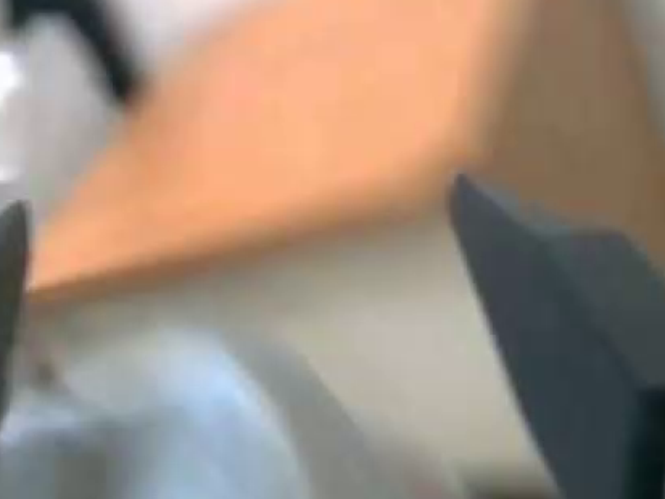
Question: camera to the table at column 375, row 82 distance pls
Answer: Roughly 49.0 cm from the viewpoint.

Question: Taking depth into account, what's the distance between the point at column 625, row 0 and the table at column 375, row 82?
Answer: Around 25.7 cm, point to point.

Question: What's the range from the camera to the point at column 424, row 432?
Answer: About 48.6 cm.

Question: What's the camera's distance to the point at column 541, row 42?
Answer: I'd estimate 46.3 cm.

